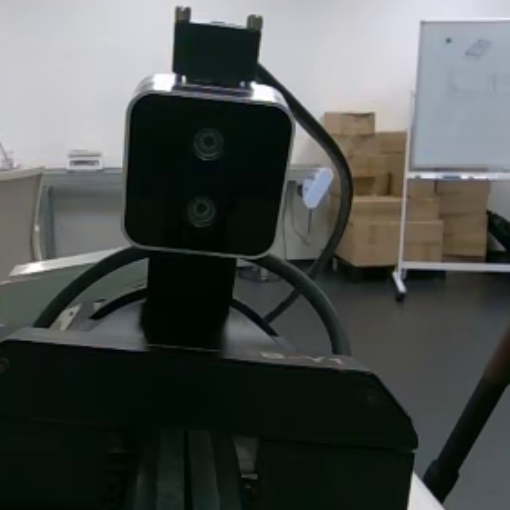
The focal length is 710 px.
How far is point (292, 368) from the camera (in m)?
0.17
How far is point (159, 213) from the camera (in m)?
0.19
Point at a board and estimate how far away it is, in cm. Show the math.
Position in the image: (471, 92)
Endpoints: (487, 20), (487, 170)
Span in the image = 170 - 20 = 150 px
Actual span: about 88.6 cm
Distance = focal length * actual span / span in the image = 710 * 88.6 / 150 = 419.4 cm
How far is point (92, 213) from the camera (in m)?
5.14
